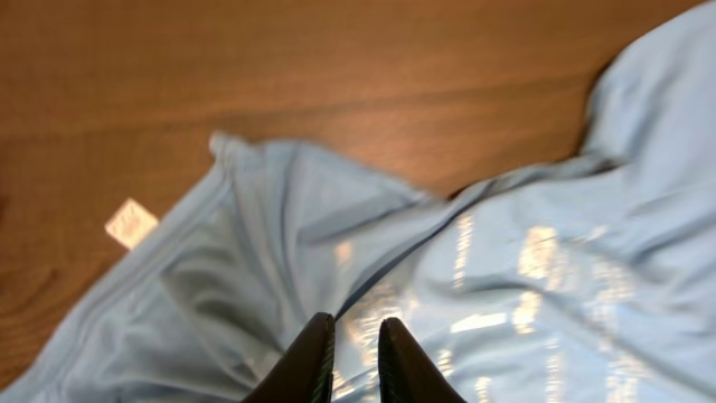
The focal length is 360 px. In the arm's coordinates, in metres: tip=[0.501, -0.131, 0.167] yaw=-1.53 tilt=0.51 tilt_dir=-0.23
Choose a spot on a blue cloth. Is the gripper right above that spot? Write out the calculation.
Blue cloth: pixel (543, 275)
Spot straight below the gripper: (322, 256)
Error right in the picture ≈ 0.173 m
Error up in the picture ≈ -0.016 m
Picture right, in the arm's axes = (cos(yaw), sin(yaw)) = (cos(-1.53), sin(-1.53)) = (0.041, -0.999)
Picture up, in the arm's axes = (-sin(yaw), cos(yaw)) = (0.999, 0.041)
Move = error right * picture right + error up * picture up = 0.173 * (0.041, -0.999) + (-0.016) * (0.999, 0.041) = (-0.009, -0.173) m
Target = tip + move = (0.501, -0.131) + (-0.009, -0.173) = (0.492, -0.304) m
Distance to move = sqrt((-0.009)^2 + (-0.173)^2) = 0.173 m
Lined up (within 0.02 m)? 0.173 >= 0.02, so no
